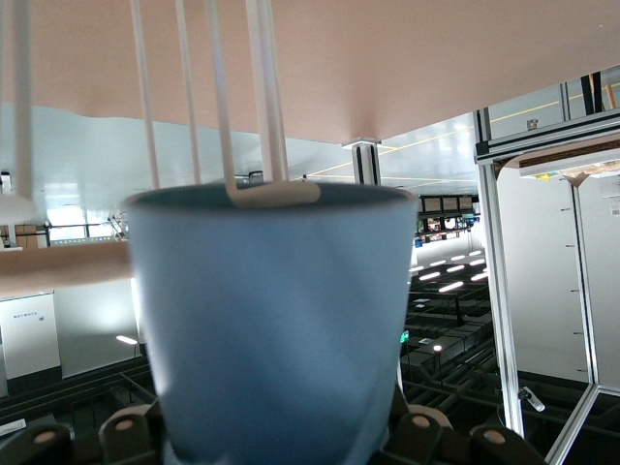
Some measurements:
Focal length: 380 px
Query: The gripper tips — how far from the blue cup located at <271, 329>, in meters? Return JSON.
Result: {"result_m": 0.100}
